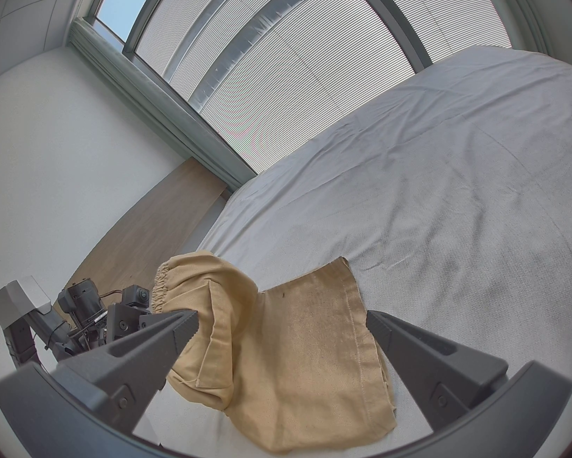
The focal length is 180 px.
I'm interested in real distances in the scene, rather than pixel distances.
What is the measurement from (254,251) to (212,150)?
1.058 metres

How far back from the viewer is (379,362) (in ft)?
0.521

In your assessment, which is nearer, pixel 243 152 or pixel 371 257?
pixel 371 257

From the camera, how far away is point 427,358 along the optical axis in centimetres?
4.6

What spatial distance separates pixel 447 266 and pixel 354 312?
0.413 feet

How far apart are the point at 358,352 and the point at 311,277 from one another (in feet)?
0.453

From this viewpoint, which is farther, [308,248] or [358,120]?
[358,120]

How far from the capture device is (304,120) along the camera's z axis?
1.083 metres

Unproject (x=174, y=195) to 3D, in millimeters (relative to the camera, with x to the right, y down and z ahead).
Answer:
(-762, -228, 1111)

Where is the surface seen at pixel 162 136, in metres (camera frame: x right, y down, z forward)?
(-1.008, -0.751, 1.194)

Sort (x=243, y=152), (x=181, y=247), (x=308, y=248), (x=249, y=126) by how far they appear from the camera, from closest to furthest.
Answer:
(x=308, y=248)
(x=181, y=247)
(x=249, y=126)
(x=243, y=152)

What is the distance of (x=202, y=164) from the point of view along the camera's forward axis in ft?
4.435

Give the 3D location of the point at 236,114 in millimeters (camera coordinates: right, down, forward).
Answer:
(-352, -816, 1133)

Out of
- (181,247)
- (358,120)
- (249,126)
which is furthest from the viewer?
(249,126)

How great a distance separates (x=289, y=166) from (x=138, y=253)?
3.130 ft

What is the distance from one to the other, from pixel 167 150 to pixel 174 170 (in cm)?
25.8

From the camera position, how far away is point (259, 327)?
0.302 metres

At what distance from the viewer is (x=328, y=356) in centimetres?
20.4

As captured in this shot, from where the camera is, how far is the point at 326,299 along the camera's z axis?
0.253 metres

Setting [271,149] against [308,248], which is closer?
[308,248]

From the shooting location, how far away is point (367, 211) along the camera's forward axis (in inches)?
12.74

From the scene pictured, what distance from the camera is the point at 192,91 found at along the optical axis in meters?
1.050

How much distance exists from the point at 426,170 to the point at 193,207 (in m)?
1.289
